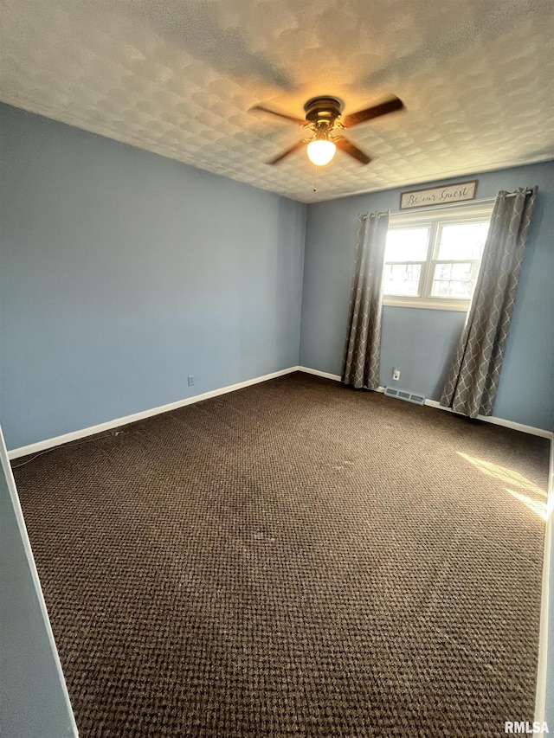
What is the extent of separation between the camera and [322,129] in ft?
6.30

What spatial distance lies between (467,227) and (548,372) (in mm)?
1653

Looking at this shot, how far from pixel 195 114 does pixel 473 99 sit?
1.73m

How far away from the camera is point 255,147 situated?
251 centimetres

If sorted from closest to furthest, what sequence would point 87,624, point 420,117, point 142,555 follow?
point 87,624 → point 142,555 → point 420,117

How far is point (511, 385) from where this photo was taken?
305cm

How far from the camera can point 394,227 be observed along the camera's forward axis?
3633 mm

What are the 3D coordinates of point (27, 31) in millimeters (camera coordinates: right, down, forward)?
(-1128, -1525, 1371)

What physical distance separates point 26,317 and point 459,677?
3199 millimetres

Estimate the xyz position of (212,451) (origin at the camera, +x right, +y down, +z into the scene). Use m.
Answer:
(-0.54, 0.69, 2.55)

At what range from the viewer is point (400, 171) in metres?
2.96

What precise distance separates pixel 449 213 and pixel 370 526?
320cm

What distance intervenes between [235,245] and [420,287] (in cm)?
221

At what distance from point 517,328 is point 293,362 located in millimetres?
2792

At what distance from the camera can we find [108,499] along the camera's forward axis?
198cm

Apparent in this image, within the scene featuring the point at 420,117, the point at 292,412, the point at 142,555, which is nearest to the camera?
the point at 142,555

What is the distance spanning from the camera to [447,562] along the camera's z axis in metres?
1.62

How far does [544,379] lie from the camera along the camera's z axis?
2863 mm

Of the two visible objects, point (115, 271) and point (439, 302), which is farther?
point (439, 302)

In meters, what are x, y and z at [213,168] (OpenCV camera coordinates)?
(-0.63, -1.99, 3.01)

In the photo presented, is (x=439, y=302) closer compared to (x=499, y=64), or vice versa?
(x=499, y=64)

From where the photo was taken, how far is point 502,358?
3010 mm

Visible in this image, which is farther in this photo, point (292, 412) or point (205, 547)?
point (292, 412)
